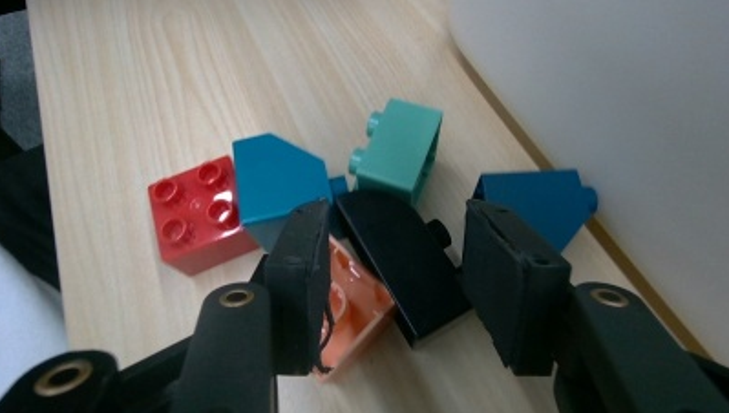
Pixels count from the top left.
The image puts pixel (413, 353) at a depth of 13 centimeters.
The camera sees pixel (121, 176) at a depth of 17 centimeters.
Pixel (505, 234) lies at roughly 8 centimeters from the camera.
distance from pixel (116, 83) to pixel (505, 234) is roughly 20 centimeters
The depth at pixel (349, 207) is 12 centimeters.
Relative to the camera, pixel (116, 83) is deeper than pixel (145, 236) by 4 centimeters.
